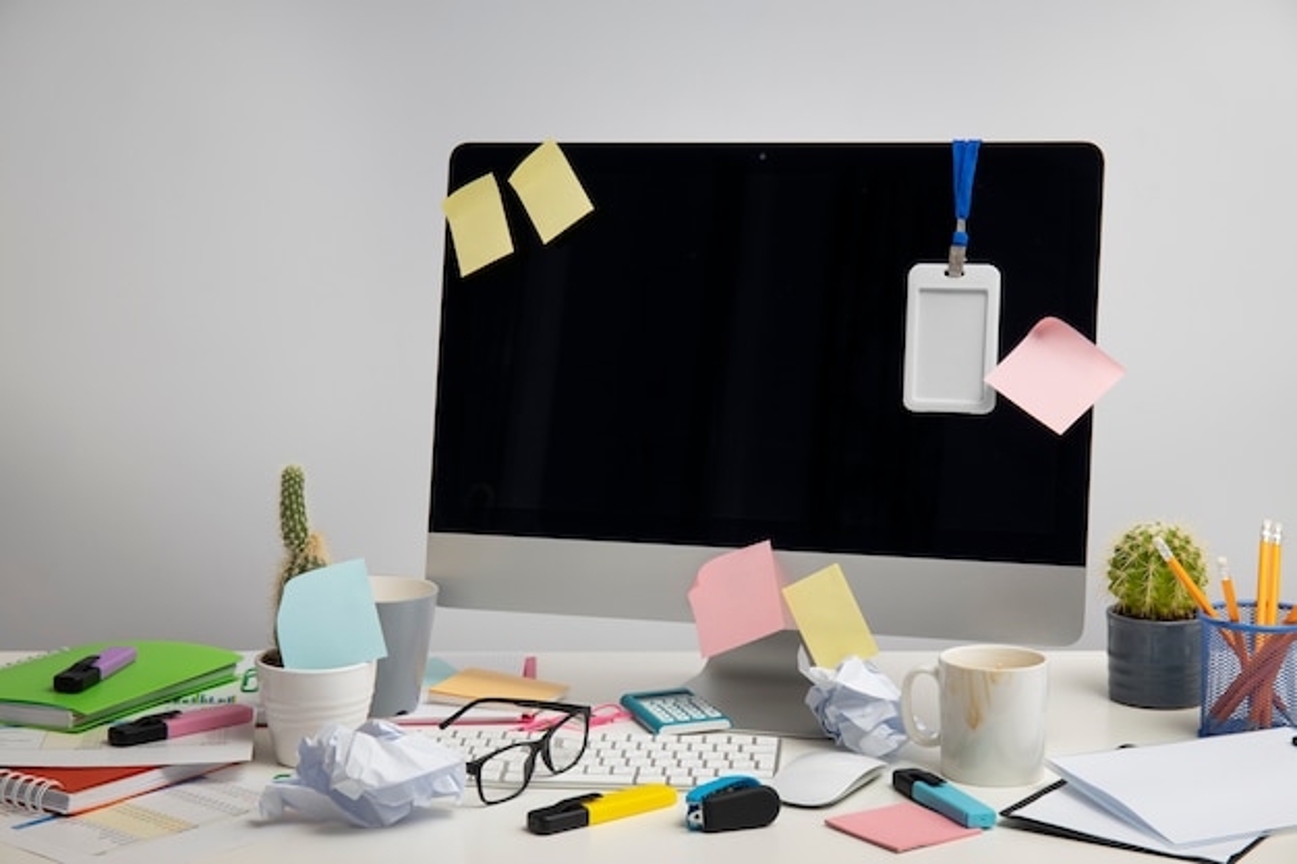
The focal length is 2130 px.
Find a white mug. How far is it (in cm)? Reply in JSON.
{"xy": [985, 713], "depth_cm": 155.8}
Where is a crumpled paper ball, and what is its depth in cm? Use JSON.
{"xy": [365, 775], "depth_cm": 147.1}
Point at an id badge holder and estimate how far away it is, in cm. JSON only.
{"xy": [954, 318], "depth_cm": 174.7}
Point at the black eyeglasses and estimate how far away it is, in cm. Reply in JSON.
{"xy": [525, 753], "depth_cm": 159.1}
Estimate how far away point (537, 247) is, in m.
1.816
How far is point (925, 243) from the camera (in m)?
1.752
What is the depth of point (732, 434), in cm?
176.9
